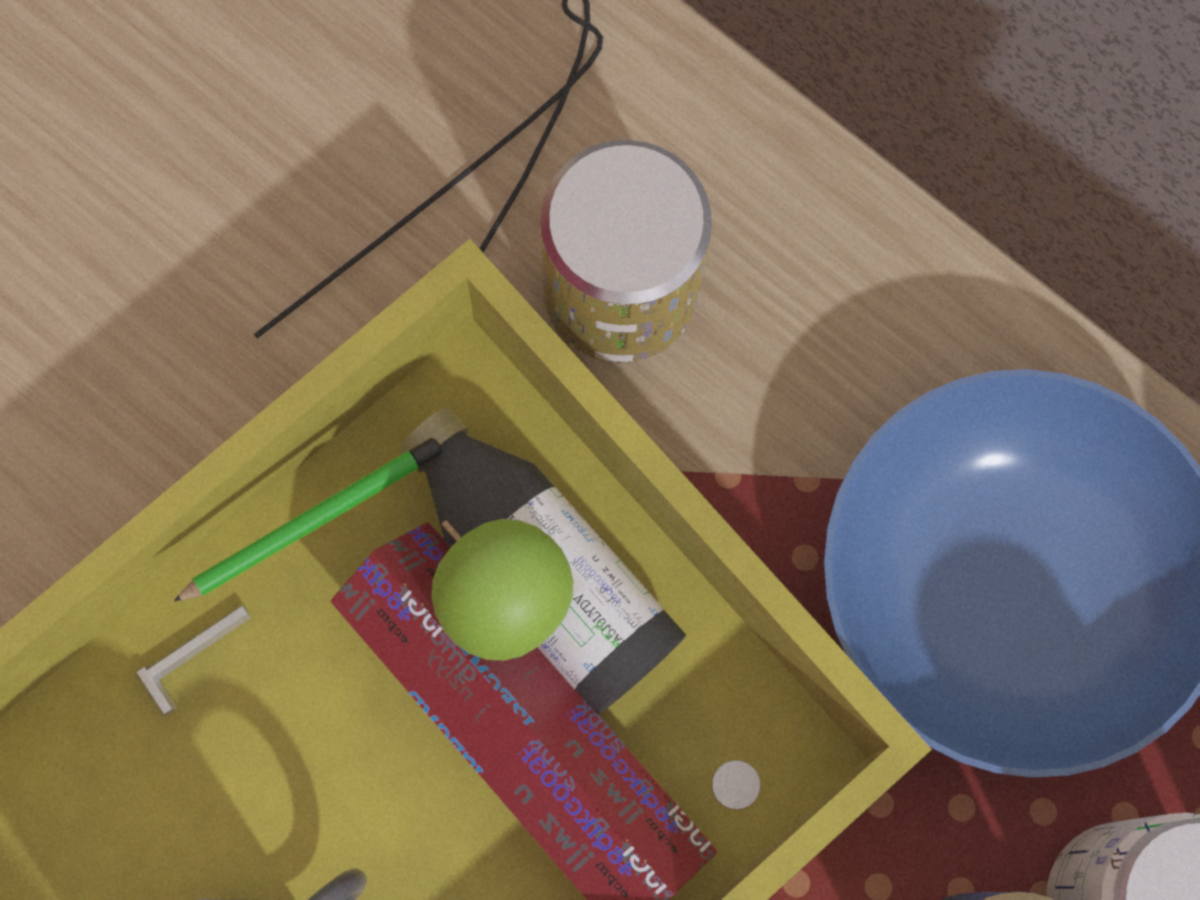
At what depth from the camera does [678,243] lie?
91.2 centimetres

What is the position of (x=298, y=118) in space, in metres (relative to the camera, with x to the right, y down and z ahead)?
(-0.147, -0.161, 1.037)

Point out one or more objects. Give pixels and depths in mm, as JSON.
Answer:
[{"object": "pen", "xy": [311, 519], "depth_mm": 931}, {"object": "bottle", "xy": [605, 591], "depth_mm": 935}]

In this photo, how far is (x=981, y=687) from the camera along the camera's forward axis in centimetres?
97.9

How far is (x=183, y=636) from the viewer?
98.0 centimetres

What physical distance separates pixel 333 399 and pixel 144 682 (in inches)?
6.20

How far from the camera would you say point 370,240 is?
3.361 ft

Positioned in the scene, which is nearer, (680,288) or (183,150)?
(680,288)

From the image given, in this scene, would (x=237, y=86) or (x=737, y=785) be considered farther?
(x=237, y=86)

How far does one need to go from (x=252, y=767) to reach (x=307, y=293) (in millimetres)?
225

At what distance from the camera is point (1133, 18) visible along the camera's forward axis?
3.903ft

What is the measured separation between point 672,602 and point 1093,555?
0.198 metres

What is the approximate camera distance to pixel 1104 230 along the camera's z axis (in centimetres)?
143.9

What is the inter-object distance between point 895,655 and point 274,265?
34.7cm

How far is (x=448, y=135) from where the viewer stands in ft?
3.399

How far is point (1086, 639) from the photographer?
3.231 ft

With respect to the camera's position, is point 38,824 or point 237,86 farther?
point 237,86

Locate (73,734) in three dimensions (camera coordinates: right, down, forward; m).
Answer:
(-0.240, 0.130, 0.970)
